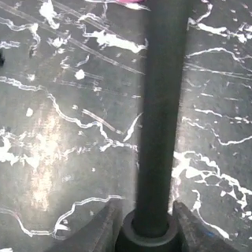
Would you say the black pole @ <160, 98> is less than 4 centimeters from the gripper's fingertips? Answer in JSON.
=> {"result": false}
